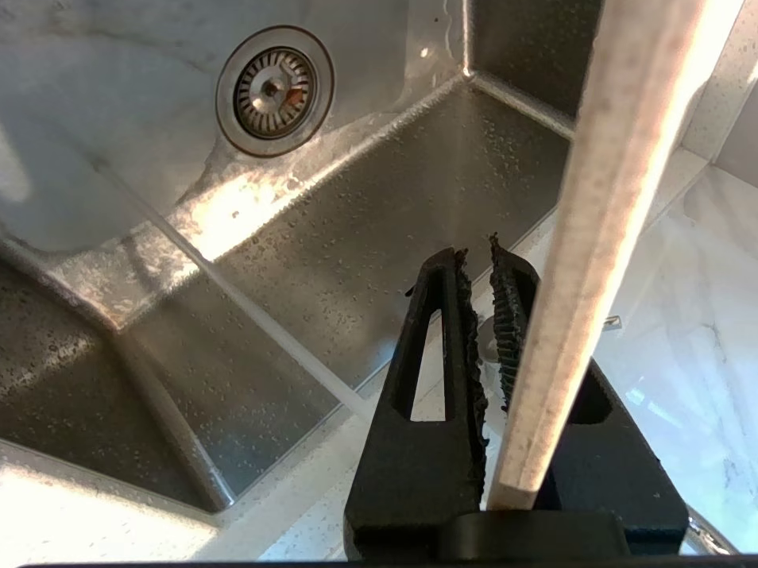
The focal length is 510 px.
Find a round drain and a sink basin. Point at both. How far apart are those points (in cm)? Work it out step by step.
Round drain: pixel (275, 84), depth ≈ 44.6 cm
Sink basin: pixel (95, 358), depth ≈ 38.2 cm
Offset across the image ≈ 25.8 cm
Depth offset = 44.6 - 38.2 = 6.4 cm
Straight-line distance = √(offset across the image² + depth offset²) = √(25.8² + 6.4²) = 26.6 cm
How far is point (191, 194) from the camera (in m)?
0.448
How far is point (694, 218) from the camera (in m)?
0.619
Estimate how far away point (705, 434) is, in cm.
48.2
